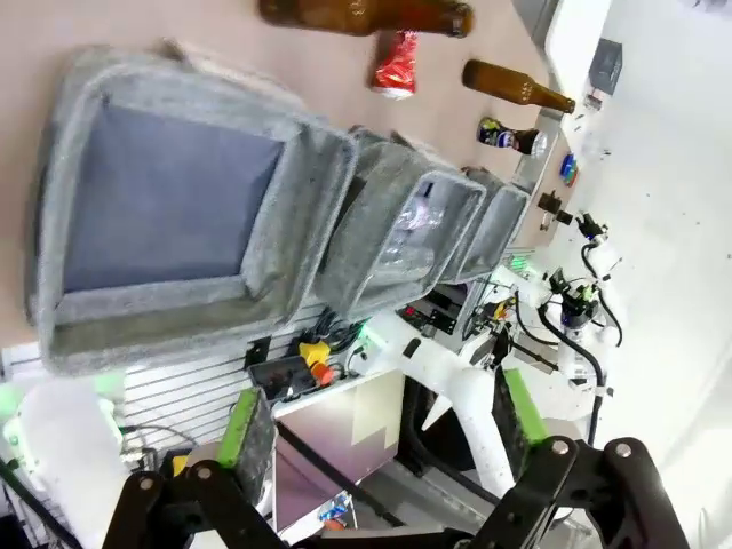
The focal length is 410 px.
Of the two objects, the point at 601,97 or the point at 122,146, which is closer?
the point at 122,146

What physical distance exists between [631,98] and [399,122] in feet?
10.919

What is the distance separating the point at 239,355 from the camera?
0.755 meters

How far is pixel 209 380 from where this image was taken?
0.716 meters

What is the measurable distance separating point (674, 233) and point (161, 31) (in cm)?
363.1

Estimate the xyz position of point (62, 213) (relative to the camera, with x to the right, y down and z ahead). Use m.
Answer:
(-0.231, -0.051, 0.252)

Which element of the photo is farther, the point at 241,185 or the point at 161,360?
the point at 241,185

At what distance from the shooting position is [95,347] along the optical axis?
11.06 inches

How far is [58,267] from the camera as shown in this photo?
269 mm

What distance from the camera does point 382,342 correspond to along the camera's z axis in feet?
3.395

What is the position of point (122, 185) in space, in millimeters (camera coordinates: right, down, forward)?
(-199, -77, 292)

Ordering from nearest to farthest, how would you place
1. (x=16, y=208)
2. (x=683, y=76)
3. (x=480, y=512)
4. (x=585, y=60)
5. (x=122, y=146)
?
1. (x=16, y=208)
2. (x=122, y=146)
3. (x=585, y=60)
4. (x=683, y=76)
5. (x=480, y=512)

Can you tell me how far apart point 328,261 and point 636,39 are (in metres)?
3.303

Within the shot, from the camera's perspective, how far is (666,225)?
2750 millimetres

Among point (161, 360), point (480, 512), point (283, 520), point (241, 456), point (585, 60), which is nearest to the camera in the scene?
point (241, 456)

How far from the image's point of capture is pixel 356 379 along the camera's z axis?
113.2cm

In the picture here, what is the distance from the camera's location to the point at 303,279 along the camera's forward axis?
44.9 cm

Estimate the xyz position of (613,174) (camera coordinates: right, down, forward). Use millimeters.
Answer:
(2047, -882, 2948)

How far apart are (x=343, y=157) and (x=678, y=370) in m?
3.645

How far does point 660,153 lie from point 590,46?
2.174 metres

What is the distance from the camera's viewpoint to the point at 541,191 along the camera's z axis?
189.3 centimetres

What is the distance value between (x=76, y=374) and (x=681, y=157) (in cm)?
377.9

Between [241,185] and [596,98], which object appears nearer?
[241,185]
